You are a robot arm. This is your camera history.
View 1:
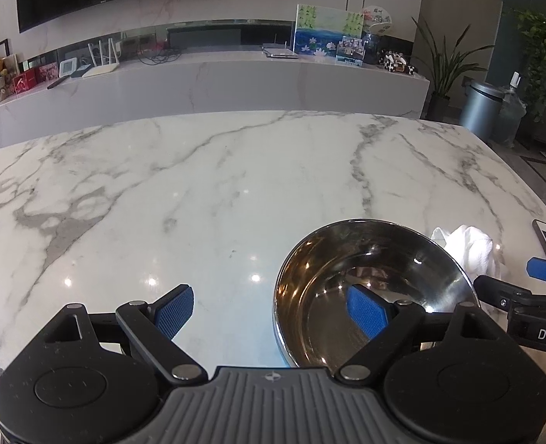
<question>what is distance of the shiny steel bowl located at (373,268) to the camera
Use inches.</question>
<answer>roughly 8 inches</answer>
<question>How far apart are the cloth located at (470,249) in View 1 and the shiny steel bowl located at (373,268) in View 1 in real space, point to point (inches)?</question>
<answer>roughly 4 inches</answer>
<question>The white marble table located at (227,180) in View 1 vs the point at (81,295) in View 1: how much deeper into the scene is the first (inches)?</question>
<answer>roughly 5 inches</answer>
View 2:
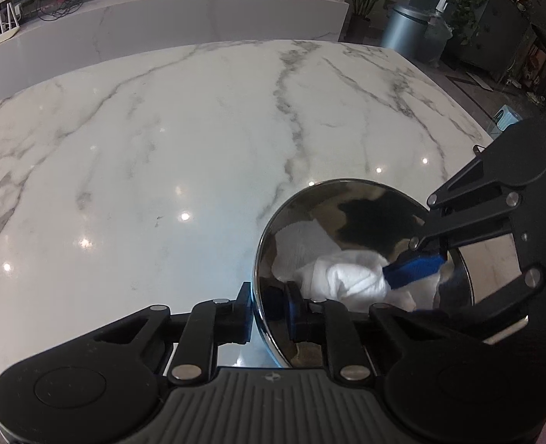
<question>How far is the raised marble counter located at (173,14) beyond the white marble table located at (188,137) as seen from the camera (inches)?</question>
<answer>roughly 28 inches</answer>
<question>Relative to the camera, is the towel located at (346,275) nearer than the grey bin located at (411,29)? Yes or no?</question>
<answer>yes</answer>
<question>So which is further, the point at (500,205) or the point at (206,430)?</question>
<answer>the point at (500,205)</answer>
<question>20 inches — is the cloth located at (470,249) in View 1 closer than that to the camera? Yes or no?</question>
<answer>yes</answer>
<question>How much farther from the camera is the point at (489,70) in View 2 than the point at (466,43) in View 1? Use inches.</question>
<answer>28 inches</answer>
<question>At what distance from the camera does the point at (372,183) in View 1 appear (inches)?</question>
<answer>roughly 14 inches</answer>
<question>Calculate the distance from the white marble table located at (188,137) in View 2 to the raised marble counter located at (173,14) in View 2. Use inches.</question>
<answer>roughly 46 inches</answer>
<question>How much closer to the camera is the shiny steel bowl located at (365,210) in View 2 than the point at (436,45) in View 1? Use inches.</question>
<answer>46 inches</answer>
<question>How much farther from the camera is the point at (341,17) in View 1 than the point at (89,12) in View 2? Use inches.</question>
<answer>20 inches</answer>
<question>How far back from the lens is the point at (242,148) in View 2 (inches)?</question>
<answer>roughly 11 inches</answer>
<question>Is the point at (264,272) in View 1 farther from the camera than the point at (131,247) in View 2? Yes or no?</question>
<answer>yes</answer>
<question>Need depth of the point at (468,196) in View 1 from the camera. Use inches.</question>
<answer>roughly 14 inches</answer>
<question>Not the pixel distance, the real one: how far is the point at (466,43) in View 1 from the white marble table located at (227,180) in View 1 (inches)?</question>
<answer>roughly 84 inches</answer>
